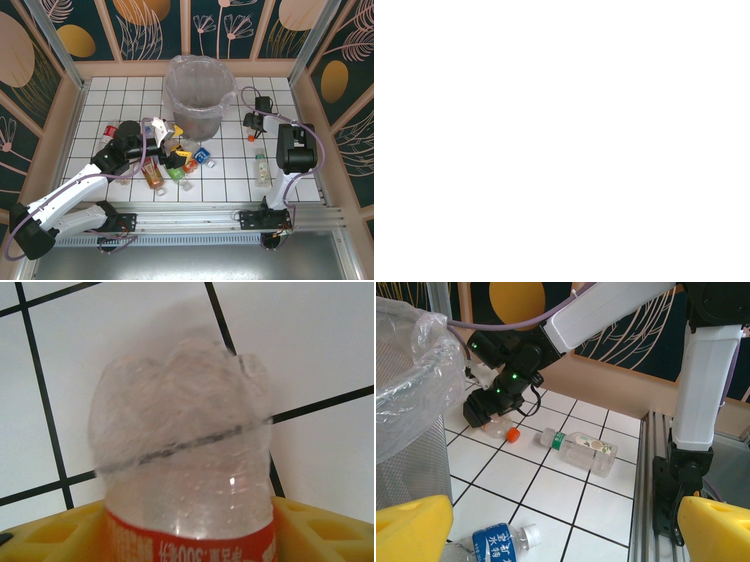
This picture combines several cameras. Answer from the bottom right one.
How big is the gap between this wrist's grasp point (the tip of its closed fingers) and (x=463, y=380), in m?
0.21

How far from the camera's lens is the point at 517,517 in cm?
39.3

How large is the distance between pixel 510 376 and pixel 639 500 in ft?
1.12

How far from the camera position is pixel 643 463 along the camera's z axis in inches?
21.39

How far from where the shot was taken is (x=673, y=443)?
1.321 ft

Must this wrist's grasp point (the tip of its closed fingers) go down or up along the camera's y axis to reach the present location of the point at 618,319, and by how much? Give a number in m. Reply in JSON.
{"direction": "up", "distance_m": 0.173}

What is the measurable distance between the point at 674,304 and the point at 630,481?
441 mm

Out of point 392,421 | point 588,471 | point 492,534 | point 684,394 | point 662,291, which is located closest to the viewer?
point 392,421

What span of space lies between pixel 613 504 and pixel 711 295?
35.9 cm

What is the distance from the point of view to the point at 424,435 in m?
0.22

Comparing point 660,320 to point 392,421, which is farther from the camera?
point 660,320

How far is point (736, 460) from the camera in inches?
23.99

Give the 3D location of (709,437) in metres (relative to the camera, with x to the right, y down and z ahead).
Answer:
(0.237, 0.024, 0.366)

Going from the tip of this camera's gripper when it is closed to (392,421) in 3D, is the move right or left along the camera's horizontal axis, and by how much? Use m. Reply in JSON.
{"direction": "left", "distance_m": 0.121}

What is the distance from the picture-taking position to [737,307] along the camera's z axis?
0.26m

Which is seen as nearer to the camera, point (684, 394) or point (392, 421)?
point (392, 421)

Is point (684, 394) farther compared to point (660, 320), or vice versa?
point (660, 320)

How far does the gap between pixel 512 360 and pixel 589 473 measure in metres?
0.28

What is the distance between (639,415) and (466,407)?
530 millimetres

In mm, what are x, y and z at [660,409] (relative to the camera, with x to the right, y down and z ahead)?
(311, -42, 723)

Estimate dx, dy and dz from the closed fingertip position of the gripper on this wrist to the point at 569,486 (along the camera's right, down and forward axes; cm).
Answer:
(1.3, 9.1, 36.4)

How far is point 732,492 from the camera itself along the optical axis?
20.33 inches

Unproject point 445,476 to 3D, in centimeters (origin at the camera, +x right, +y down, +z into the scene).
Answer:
(-15.8, 7.3, 31.3)

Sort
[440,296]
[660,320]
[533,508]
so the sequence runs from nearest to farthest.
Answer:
1. [533,508]
2. [660,320]
3. [440,296]

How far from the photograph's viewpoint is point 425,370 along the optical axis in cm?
18.1

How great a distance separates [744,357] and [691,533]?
675mm

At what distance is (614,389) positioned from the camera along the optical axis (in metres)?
0.73
